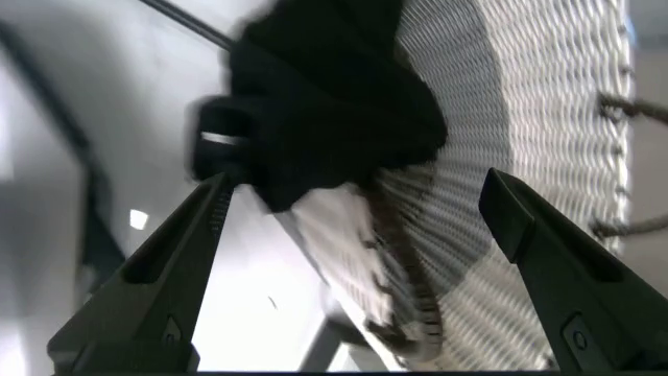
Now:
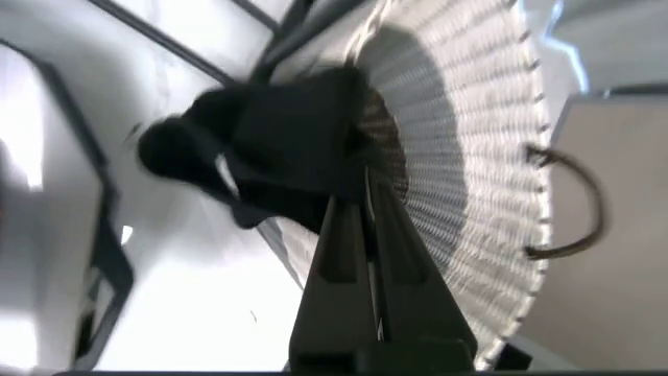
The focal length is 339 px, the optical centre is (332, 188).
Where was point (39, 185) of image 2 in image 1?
[7, 174]
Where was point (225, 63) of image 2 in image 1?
[226, 24]
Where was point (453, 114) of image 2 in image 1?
[494, 63]
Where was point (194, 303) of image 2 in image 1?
[208, 291]
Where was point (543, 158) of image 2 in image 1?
[620, 110]
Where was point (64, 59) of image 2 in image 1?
[38, 26]
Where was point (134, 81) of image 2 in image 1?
[121, 50]
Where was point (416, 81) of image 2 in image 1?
[449, 27]
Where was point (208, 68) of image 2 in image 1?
[206, 31]
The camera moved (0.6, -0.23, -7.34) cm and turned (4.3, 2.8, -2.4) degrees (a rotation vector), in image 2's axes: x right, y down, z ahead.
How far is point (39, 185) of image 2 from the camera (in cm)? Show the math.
Match in image 1: (7, 174)
Lens distortion: too large to triangulate
Depth: about 37.0 cm
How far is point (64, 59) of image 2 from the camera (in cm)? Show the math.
Match in image 1: (38, 26)
Lens distortion: too large to triangulate
Depth: about 54.1 cm
